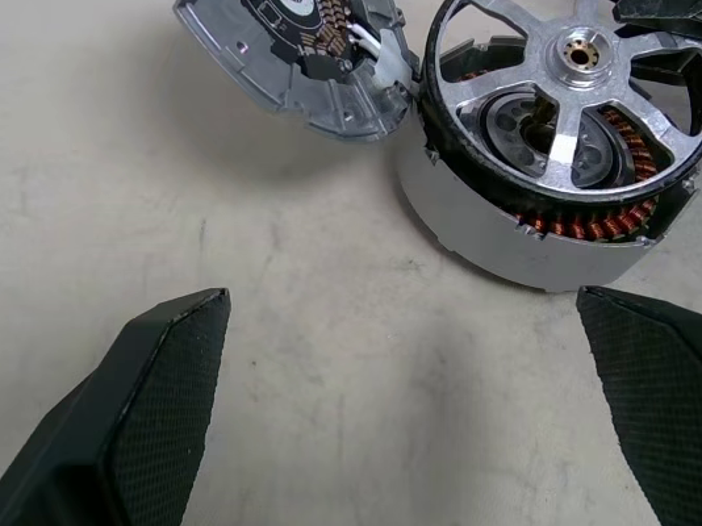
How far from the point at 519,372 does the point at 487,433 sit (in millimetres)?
20

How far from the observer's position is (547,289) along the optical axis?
0.488 ft

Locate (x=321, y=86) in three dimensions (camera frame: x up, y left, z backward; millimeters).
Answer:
(47, 8, -137)

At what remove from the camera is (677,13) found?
0.135 meters

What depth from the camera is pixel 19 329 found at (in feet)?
0.425

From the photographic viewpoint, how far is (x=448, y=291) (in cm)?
15.2

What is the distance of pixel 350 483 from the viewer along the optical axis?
120 mm

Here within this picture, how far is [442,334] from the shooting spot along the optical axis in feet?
0.471

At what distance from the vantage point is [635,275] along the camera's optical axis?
160mm

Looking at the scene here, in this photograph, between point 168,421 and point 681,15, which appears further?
point 681,15

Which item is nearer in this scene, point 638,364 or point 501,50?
point 638,364

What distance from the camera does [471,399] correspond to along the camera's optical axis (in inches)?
5.30

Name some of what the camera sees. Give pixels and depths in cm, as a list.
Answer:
- housing (518, 234): 13.5 cm
- rotor (573, 65): 13.3 cm

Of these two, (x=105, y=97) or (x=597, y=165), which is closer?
(x=597, y=165)

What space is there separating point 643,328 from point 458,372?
62 mm

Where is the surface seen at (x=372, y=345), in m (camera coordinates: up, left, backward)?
(-0.022, -0.006, -0.139)

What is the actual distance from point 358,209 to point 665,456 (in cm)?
10.7

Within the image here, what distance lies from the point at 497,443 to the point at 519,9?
114 millimetres
